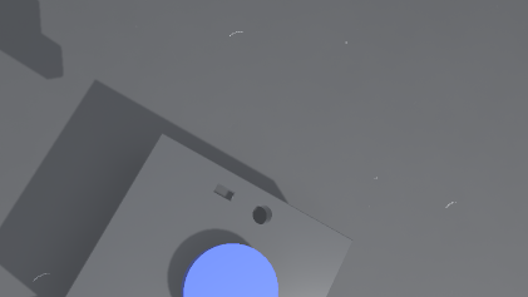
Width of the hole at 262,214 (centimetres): 1.1
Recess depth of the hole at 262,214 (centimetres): 1.2
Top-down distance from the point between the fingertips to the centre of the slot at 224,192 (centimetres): 7.8
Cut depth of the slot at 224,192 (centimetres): 0.5
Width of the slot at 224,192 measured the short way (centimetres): 0.5
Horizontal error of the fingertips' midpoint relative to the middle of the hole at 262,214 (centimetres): 6.9
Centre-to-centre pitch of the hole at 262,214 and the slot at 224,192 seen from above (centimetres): 2.4
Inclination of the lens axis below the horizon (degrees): 74
